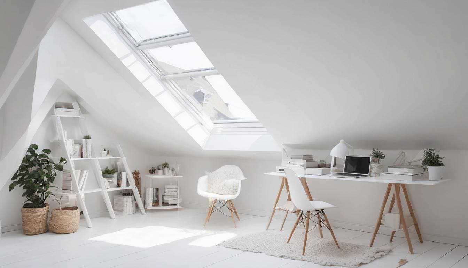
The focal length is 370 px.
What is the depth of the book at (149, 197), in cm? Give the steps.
Endpoints: (149, 187), (148, 207)
Real size ≈ 30.0 cm
Apparent size = √((149 − 148)² + (207 − 187)²) = 20 px
Depth = focal length × real size / apparent size = 370 × 30.0 / 20 = 555.0 cm
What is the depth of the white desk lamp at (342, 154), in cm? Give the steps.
Endpoints: (349, 144), (330, 173)
Real size ≈ 34.9 cm
Apparent size = √((349 − 330)² + (173 − 144)²) = 35 px
Depth = focal length × real size / apparent size = 370 × 34.9 / 35 = 368.9 cm
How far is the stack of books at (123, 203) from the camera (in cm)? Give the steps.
Endpoints: (113, 205), (135, 205)
Real size ≈ 32.2 cm
Apparent size = 135 − 113 = 22 px
Depth = focal length × real size / apparent size = 370 × 32.2 / 22 = 541.5 cm
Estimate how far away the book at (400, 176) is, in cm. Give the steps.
Endpoints: (382, 176), (423, 177)
Real size ≈ 38.7 cm
Apparent size = √((423 − 382)² + (177 − 176)²) = 41 px
Depth = focal length × real size / apparent size = 370 × 38.7 / 41 = 349.2 cm
